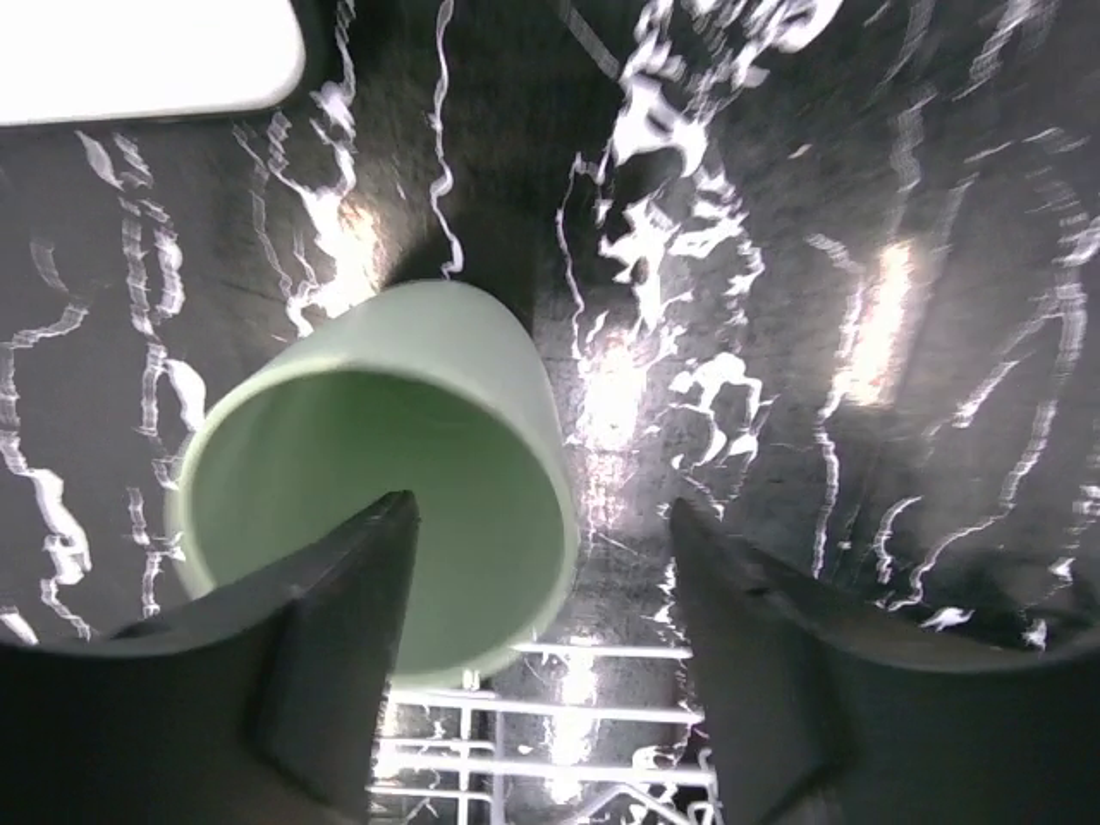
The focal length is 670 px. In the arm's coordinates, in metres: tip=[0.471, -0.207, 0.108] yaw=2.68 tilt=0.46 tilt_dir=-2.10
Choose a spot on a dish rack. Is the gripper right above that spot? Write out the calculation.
Dish rack: at (471, 760)
Spot straight below the gripper: (544, 505)
Error right in the picture: about -0.030 m
Error up in the picture: about -0.188 m
Picture right, in the arm's axes = (cos(yaw), sin(yaw)) = (cos(2.68), sin(2.68)) = (-0.895, 0.445)
Picture up, in the arm's axes = (-sin(yaw), cos(yaw)) = (-0.445, -0.895)
Move = error right * picture right + error up * picture up = -0.030 * (-0.895, 0.445) + (-0.188) * (-0.445, -0.895) = (0.111, 0.155) m
Target = tip + move = (0.471, -0.207) + (0.111, 0.155) = (0.582, -0.052) m
Length of the move = sqrt(0.111^2 + 0.155^2) = 0.191 m
Lined up (within 0.02 m)? 0.191 >= 0.02, so no
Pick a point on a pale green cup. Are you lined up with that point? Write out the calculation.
Pale green cup: at (387, 387)
Spot straight below the gripper: (544, 505)
Error right in the picture: about -0.052 m
Error up in the picture: about -0.003 m
Picture right, in the arm's axes = (cos(yaw), sin(yaw)) = (cos(2.68), sin(2.68)) = (-0.895, 0.445)
Picture up, in the arm's axes = (-sin(yaw), cos(yaw)) = (-0.445, -0.895)
Move = error right * picture right + error up * picture up = -0.052 * (-0.895, 0.445) + (-0.003) * (-0.445, -0.895) = (0.048, -0.020) m
Target = tip + move = (0.471, -0.207) + (0.048, -0.020) = (0.519, -0.227) m
Length of the move = sqrt(0.048^2 + (-0.020)^2) = 0.052 m
Lined up (within 0.02 m)? 0.052 >= 0.02, so no
